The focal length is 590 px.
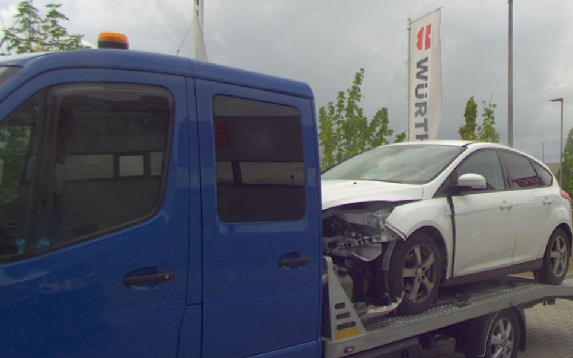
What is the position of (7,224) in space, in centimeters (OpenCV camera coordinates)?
(-103, 17, 239)

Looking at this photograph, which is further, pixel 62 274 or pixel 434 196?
pixel 434 196

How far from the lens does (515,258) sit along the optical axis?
212 inches

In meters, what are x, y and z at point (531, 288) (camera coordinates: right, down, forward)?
(2.30, 0.99, 5.23)

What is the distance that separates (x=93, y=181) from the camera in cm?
269

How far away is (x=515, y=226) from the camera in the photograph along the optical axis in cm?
529

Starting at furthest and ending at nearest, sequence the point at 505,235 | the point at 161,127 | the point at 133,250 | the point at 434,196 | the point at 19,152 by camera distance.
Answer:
the point at 505,235
the point at 434,196
the point at 161,127
the point at 133,250
the point at 19,152

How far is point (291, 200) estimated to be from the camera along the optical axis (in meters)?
3.47

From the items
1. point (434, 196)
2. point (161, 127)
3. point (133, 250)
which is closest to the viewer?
point (133, 250)

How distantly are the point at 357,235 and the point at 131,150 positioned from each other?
1936mm

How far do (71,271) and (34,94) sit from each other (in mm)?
706

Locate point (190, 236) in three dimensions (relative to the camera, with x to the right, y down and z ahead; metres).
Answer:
(-0.45, 0.27, 2.93)

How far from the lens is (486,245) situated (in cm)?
498

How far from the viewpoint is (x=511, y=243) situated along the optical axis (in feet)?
17.3

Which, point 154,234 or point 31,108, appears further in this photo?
point 154,234

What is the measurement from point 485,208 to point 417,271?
1.07m

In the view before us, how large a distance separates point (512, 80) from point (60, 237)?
1118 cm

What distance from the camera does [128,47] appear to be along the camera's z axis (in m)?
2.90

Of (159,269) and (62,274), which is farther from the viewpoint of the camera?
(159,269)

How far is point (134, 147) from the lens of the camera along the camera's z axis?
2.85 metres

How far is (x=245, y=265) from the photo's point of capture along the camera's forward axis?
10.2 ft

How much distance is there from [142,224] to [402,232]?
201 cm

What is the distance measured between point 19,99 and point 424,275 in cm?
296
